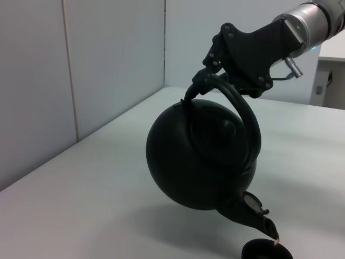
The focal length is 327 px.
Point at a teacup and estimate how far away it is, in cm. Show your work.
Position in the image: (266, 251)
Edge pixels: (242, 248), (285, 248)
Span in the image = 285 - 242 = 43 px
Actual span ≈ 4.4 cm
Distance from the camera = focal length * actual span / span in the image = 327 * 4.4 / 43 = 33.5 cm
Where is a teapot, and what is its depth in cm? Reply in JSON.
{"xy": [199, 156], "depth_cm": 33.0}
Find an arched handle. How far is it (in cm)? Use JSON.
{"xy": [244, 110], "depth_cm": 30.7}
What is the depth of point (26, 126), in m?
0.512
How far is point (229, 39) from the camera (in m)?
0.354
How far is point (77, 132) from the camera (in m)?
0.626
